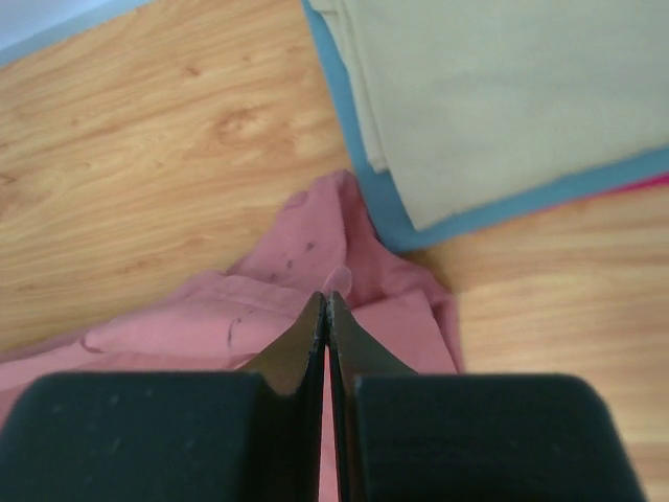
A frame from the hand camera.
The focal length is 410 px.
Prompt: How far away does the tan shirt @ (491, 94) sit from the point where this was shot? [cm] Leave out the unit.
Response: 25.3

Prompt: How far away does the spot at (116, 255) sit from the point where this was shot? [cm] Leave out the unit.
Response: 39.1

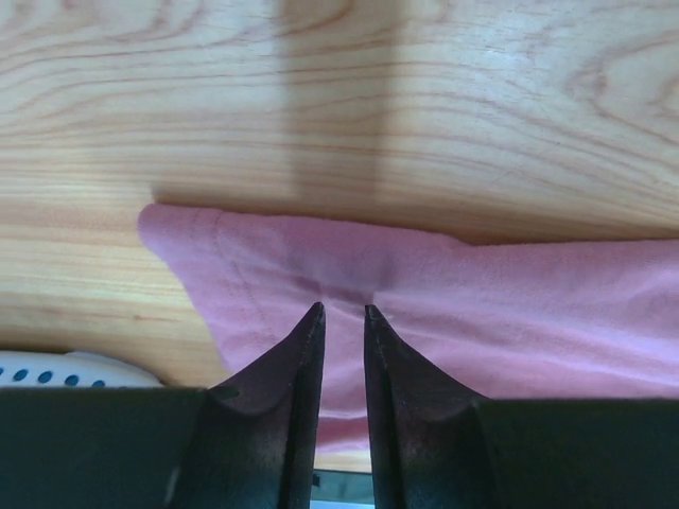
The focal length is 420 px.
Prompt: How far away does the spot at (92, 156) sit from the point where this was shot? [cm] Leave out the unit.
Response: 11.0

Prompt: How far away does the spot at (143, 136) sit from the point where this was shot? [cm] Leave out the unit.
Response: 10.5

